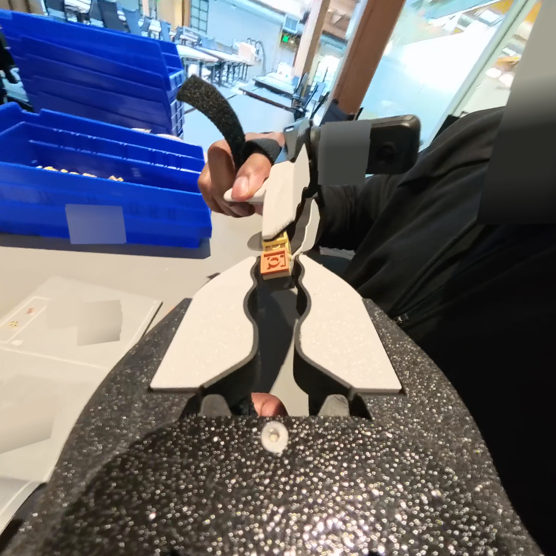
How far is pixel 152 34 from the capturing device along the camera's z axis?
14.100 feet

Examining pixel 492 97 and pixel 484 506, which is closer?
pixel 484 506

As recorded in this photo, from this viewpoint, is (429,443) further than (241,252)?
No

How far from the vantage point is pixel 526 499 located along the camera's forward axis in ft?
0.513

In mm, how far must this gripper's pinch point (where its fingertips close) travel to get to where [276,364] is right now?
184

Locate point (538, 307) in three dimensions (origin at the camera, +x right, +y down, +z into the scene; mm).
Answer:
(186, 21, 167)

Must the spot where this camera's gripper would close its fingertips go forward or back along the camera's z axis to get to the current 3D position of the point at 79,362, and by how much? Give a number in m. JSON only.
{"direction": "forward", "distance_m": 0.080}

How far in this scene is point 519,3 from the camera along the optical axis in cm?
187.8

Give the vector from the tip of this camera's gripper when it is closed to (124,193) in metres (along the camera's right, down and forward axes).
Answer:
(-0.194, -0.096, 0.154)

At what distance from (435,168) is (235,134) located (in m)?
0.296

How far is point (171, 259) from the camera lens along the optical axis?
36.0 centimetres

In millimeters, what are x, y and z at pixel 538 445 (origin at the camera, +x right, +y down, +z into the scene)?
(171, 110, 153)

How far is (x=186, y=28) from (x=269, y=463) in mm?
6798

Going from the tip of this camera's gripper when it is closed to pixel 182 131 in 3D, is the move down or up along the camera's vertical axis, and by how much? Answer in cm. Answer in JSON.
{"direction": "up", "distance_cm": 43.0}

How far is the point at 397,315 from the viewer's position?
0.899 ft

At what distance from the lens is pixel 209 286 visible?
3.94 inches

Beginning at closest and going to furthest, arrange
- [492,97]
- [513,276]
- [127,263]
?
[513,276]
[127,263]
[492,97]

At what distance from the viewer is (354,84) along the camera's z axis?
1328 millimetres

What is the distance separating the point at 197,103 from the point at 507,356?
0.896 feet

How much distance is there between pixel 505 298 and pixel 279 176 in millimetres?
199

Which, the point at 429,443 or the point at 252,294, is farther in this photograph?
the point at 252,294

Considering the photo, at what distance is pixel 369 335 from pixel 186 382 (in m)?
0.058

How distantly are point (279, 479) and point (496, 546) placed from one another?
0.115ft

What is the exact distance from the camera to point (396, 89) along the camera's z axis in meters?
3.433

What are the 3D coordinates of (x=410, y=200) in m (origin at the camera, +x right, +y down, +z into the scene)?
(0.189, -0.110, 0.334)

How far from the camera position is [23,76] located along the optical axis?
1.570 feet

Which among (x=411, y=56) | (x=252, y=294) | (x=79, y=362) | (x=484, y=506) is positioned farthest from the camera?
(x=411, y=56)
